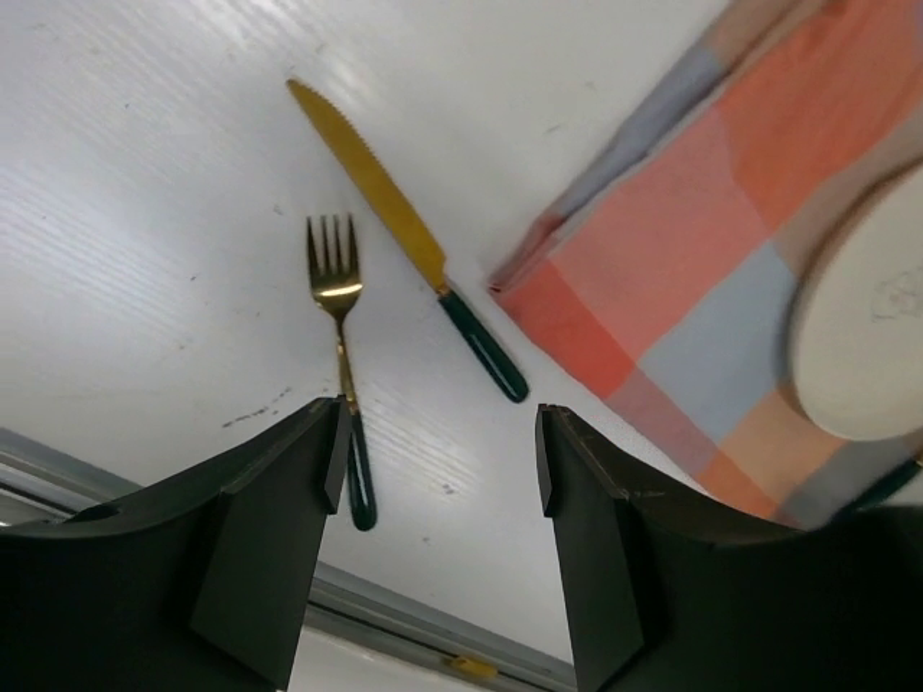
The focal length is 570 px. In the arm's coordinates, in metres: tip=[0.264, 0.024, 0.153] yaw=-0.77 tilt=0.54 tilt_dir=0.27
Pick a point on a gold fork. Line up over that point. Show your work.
Gold fork: pixel (335, 274)
Going straight down, the gripper lands at: (366, 271)
Gap right in the image ≈ -0.015 m
Gap up in the image ≈ 0.001 m
Image right, in the arm's axes = (cos(yaw), sin(yaw)) = (cos(-0.77), sin(-0.77)) = (0.718, -0.696)
Image up, in the arm's axes = (-sin(yaw), cos(yaw)) = (0.696, 0.718)
Move = gap right × image right + gap up × image up = -0.015 × (0.718, -0.696) + 0.001 × (0.696, 0.718) = (-0.010, 0.011) m
Goal = tip + move = (0.264, 0.024) + (-0.010, 0.011) = (0.254, 0.035) m
Length of the move = √((-0.010)² + 0.011²) = 0.015 m
Lined up before the move (within 0.02 m)? 0.015 < 0.02, so yes
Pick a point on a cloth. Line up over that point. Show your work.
Cloth: pixel (658, 273)
Going straight down, the gripper lands at: (366, 271)
Gap right in the image ≈ 0.156 m
Gap up in the image ≈ -0.010 m
Image right, in the arm's axes = (cos(yaw), sin(yaw)) = (cos(-0.77), sin(-0.77)) = (0.718, -0.696)
Image up, in the arm's axes = (-sin(yaw), cos(yaw)) = (0.696, 0.718)
Move = gap right × image right + gap up × image up = 0.156 × (0.718, -0.696) + (-0.010) × (0.696, 0.718) = (0.105, -0.116) m
Goal = tip + move = (0.264, 0.024) + (0.105, -0.116) = (0.369, -0.092) m
Length of the move = √(0.105² + (-0.116)²) = 0.156 m
Lined up before the move (within 0.02 m)? 0.156 ≥ 0.02, so no
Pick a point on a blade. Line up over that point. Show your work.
Blade: pixel (369, 176)
Going straight down, the gripper lands at: (366, 271)
Gap right in the image ≈ 0.004 m
Gap up in the image ≈ 0.044 m
Image right, in the arm's axes = (cos(yaw), sin(yaw)) = (cos(-0.77), sin(-0.77)) = (0.718, -0.696)
Image up, in the arm's axes = (-sin(yaw), cos(yaw)) = (0.696, 0.718)
Move = gap right × image right + gap up × image up = 0.004 × (0.718, -0.696) + 0.044 × (0.696, 0.718) = (0.033, 0.029) m
Goal = tip + move = (0.264, 0.024) + (0.033, 0.029) = (0.297, 0.053) m
Length of the move = √(0.033² + 0.029²) = 0.044 m
Lined up before the move (within 0.02 m)? 0.044 ≥ 0.02, so no
